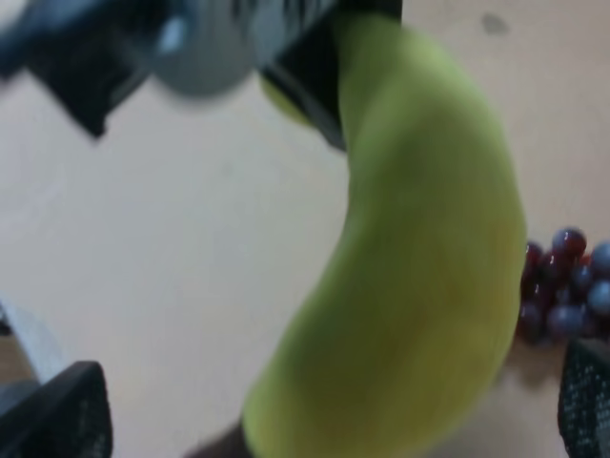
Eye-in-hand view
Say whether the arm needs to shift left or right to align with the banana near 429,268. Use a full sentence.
Aligning the TCP with the banana near 429,268 requires a shift to the right.

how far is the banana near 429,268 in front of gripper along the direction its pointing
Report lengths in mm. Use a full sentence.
The approach depth from the fingertips to the banana near 429,268 is about 25 mm.

